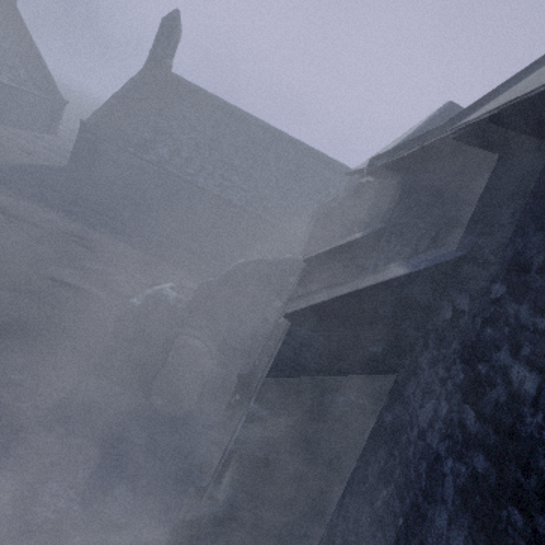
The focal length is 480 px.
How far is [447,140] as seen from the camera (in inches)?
186

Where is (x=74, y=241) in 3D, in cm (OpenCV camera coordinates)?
(-779, -104, 2055)

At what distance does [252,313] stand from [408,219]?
619 cm

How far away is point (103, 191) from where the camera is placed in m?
33.5

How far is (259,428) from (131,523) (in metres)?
4.46

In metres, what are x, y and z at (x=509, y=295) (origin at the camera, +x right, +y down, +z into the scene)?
(1.53, 0.15, 2.97)

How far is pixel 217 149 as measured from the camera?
37.9m

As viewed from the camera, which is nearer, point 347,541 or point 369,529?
point 369,529

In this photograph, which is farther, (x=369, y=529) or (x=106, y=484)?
(x=106, y=484)

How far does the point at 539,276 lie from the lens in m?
2.73

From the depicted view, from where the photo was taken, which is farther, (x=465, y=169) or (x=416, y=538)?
(x=465, y=169)

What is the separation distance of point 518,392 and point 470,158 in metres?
3.48

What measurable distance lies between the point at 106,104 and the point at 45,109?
495 inches

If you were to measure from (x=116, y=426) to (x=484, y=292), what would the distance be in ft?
27.9

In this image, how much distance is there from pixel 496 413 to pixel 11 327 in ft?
39.3

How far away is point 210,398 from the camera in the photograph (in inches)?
496

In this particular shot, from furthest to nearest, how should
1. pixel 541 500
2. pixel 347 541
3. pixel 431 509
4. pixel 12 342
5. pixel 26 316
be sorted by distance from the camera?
pixel 26 316 > pixel 12 342 > pixel 347 541 > pixel 431 509 > pixel 541 500

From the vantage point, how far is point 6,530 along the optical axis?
654 cm

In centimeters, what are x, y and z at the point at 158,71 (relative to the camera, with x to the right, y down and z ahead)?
(-831, -1475, 4026)

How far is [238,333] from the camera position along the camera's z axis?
12431 mm

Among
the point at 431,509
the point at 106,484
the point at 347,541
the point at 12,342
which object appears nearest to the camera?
the point at 431,509

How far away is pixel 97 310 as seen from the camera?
49.1 ft

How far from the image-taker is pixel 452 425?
2843 millimetres
